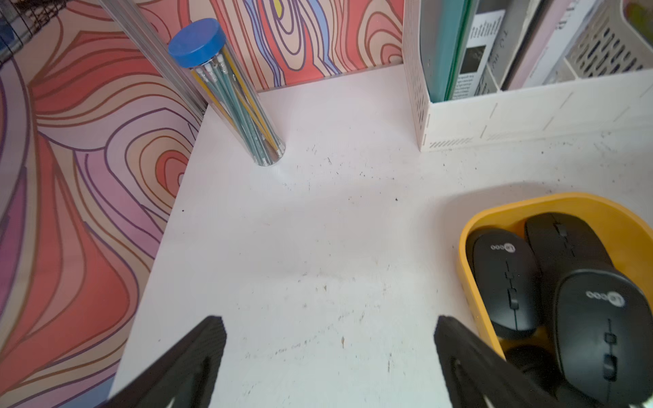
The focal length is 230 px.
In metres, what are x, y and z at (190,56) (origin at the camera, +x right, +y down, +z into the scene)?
(-0.155, -0.153, 0.258)

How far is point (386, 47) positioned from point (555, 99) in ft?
1.025

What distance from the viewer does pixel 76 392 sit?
12.61 inches

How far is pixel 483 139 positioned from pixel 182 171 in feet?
1.974

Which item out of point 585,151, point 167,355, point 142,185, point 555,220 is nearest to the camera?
point 167,355

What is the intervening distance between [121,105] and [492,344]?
625 millimetres

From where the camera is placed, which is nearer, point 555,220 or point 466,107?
point 555,220

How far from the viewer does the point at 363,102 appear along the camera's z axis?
445 millimetres

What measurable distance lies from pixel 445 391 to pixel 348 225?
0.675ft

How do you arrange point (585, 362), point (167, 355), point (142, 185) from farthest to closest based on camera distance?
1. point (142, 185)
2. point (585, 362)
3. point (167, 355)

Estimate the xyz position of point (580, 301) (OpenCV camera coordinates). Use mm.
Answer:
(221, 82, 199)

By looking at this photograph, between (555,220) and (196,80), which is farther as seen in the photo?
(196,80)

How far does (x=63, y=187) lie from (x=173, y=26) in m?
0.343

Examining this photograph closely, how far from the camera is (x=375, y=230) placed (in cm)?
32.9

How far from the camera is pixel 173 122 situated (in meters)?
0.519

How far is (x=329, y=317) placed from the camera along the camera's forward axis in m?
0.293

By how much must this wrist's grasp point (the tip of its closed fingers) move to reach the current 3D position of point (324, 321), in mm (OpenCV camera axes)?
(-3, 95, 197)

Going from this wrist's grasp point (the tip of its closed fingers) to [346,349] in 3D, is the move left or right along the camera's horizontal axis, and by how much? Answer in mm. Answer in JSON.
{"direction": "right", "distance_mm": 23}

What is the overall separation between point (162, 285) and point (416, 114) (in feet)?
1.593

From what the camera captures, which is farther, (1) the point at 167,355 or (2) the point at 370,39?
(2) the point at 370,39

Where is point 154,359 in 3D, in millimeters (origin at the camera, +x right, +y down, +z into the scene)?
(-244, 210, 321)

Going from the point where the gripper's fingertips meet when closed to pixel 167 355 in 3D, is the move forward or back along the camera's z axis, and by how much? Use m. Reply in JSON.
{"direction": "back", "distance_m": 0.024}

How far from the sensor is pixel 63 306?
316 millimetres

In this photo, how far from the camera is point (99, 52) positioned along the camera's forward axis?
0.386 metres

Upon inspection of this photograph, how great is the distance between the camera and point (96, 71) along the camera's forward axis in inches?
14.87

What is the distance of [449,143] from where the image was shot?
0.347 m

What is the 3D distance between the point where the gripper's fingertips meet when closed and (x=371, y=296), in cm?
21.5
